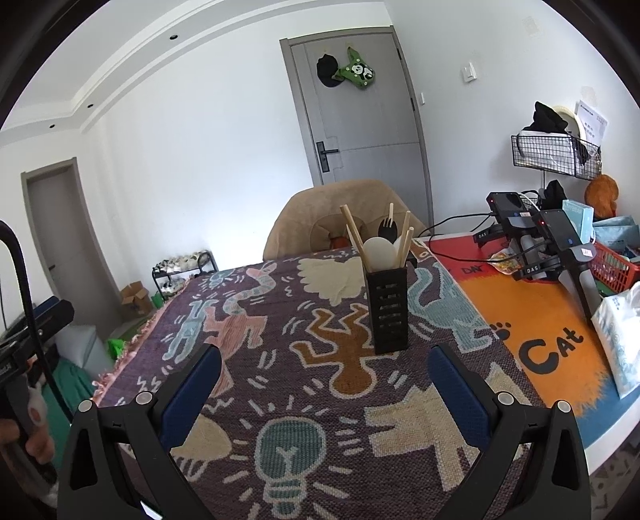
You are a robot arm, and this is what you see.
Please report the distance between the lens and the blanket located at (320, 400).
The depth is 269mm.

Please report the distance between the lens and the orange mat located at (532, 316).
The depth is 287mm.

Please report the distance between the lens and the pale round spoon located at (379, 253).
The depth is 255mm.

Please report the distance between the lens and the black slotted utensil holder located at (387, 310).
The depth is 285mm.

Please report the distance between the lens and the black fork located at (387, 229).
The depth is 277mm.

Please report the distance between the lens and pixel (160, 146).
The depth is 1603mm.

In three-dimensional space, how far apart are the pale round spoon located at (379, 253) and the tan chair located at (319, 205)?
About 647mm.

